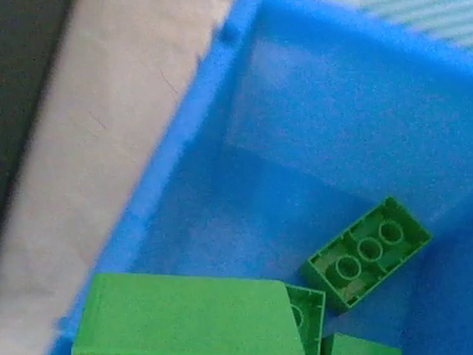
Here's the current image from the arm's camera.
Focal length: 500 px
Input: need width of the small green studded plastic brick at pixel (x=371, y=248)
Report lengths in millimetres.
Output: 31
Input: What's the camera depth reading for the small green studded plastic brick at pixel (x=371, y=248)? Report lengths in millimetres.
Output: 260
